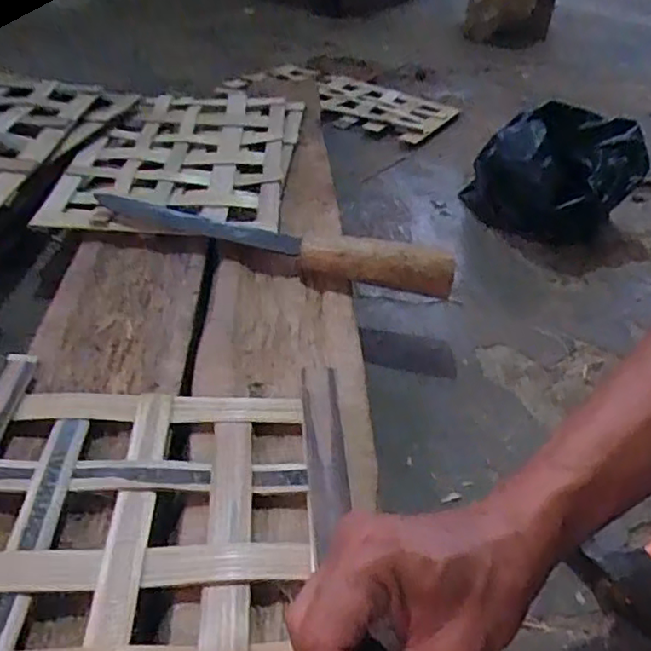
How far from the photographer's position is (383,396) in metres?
0.501

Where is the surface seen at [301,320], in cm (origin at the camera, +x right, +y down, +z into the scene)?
(-1.9, -0.4, 48.9)

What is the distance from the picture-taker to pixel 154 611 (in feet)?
0.962

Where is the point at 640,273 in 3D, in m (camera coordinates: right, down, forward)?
(0.371, -0.062, 0.721)

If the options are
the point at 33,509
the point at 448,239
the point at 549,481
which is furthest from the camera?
the point at 448,239

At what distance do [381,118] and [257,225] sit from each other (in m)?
0.543

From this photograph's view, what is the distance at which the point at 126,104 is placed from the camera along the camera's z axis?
757 millimetres

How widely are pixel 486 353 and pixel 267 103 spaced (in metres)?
0.475

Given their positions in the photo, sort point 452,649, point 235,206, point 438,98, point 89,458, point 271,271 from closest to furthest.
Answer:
1. point 452,649
2. point 89,458
3. point 271,271
4. point 235,206
5. point 438,98

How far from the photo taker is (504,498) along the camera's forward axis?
10.99 inches

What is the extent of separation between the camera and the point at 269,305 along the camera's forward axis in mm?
494

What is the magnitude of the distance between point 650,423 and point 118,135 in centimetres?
63.2

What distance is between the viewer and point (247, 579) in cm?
30.3

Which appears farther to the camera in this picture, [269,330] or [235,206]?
[235,206]

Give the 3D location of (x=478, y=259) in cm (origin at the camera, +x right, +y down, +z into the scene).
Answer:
(17.7, -7.6, 70.8)

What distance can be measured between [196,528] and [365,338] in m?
0.268

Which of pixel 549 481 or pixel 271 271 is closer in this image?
pixel 549 481

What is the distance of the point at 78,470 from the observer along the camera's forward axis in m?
0.345

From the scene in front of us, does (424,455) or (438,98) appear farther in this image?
(438,98)

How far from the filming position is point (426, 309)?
610mm

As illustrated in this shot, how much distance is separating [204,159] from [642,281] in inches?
20.42

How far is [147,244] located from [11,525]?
0.906 ft

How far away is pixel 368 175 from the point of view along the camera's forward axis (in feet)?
2.752
